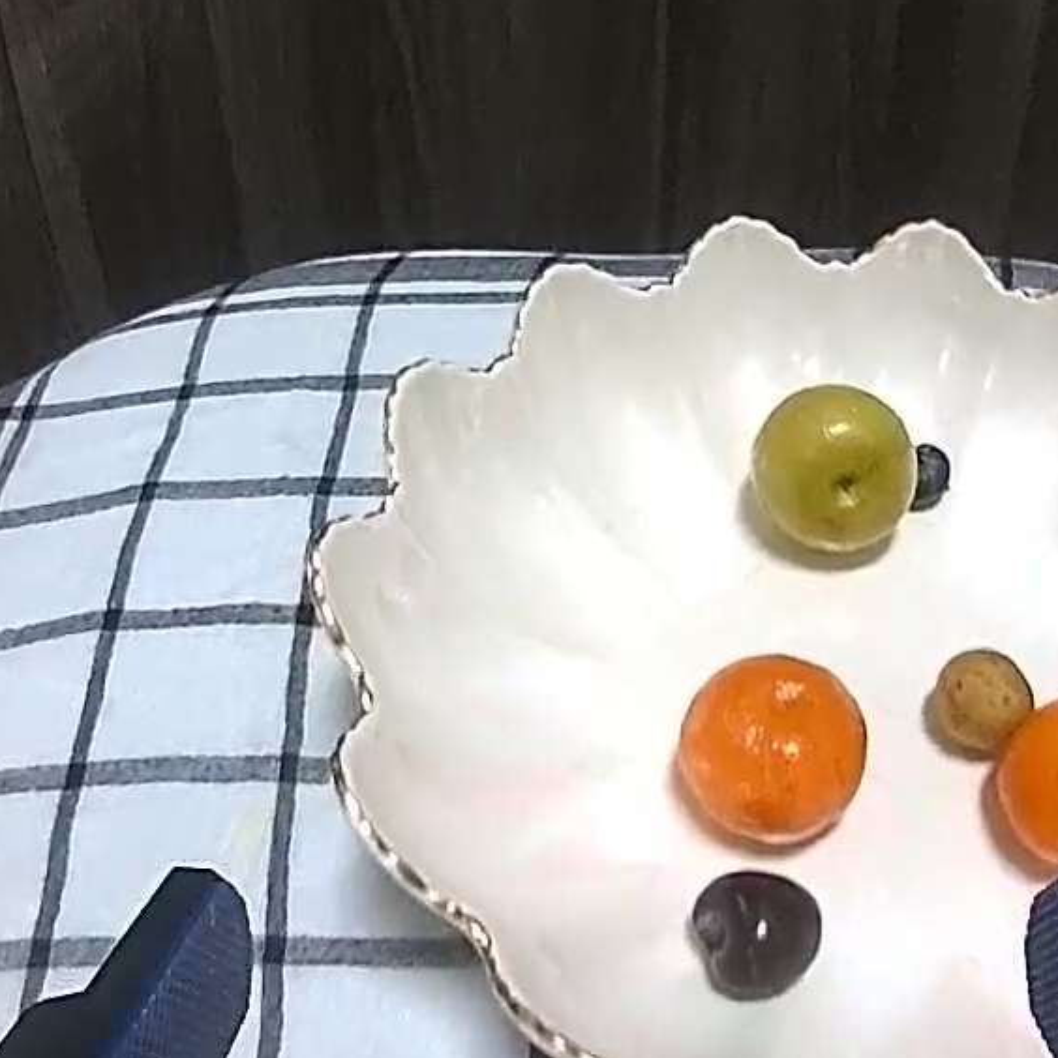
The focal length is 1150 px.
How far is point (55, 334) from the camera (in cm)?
51.9
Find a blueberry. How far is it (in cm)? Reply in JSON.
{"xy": [749, 920], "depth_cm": 23.7}
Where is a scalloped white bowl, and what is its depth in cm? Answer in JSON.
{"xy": [561, 563], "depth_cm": 32.4}
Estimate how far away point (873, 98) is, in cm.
65.8
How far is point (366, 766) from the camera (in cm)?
22.0
